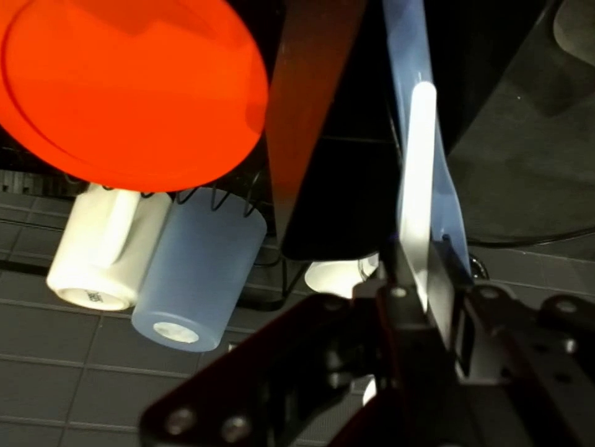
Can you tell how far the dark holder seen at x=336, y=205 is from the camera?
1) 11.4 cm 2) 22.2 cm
2
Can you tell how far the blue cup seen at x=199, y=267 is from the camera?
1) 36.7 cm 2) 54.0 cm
1
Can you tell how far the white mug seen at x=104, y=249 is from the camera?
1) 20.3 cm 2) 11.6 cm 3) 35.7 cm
3
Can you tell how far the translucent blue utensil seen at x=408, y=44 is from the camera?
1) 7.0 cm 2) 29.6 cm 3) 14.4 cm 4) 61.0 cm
3
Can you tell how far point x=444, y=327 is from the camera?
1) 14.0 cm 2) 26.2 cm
1
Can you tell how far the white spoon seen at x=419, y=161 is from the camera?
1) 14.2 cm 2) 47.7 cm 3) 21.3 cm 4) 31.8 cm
1
